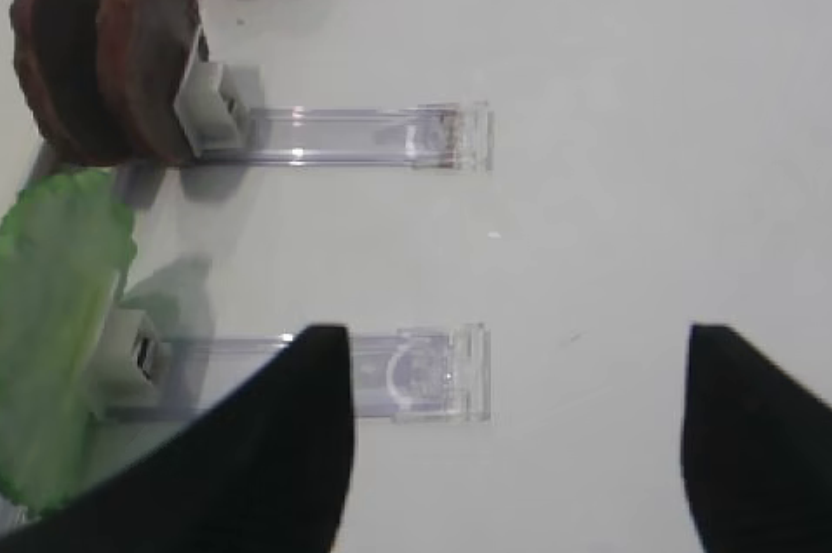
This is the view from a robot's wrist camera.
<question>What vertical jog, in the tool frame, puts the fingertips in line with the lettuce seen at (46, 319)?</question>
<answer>Down 67 mm</answer>
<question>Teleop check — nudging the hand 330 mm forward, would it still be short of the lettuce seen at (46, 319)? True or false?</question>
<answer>False</answer>
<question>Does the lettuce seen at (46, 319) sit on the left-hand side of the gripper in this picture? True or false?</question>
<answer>True</answer>
